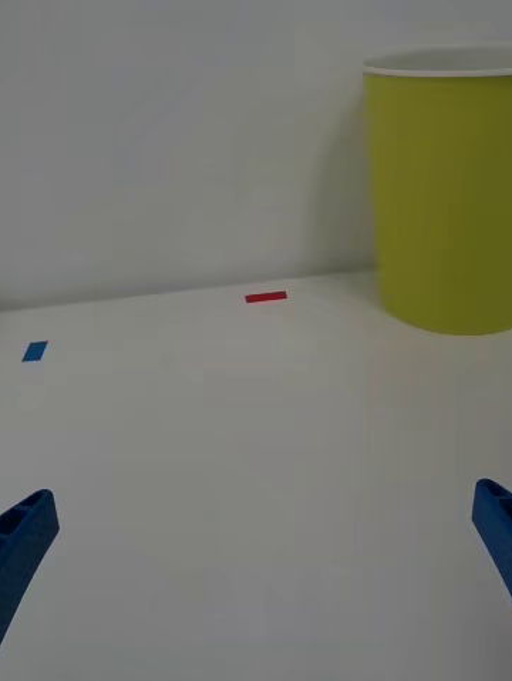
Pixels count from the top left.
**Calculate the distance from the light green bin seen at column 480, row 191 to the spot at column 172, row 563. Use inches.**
about 14.0in

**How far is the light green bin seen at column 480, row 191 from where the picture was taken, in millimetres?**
about 440mm

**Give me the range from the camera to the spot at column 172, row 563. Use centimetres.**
about 32.9cm

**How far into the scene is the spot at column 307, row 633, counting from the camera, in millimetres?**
about 283mm

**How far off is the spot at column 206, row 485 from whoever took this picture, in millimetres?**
about 386mm

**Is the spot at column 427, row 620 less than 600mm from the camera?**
yes

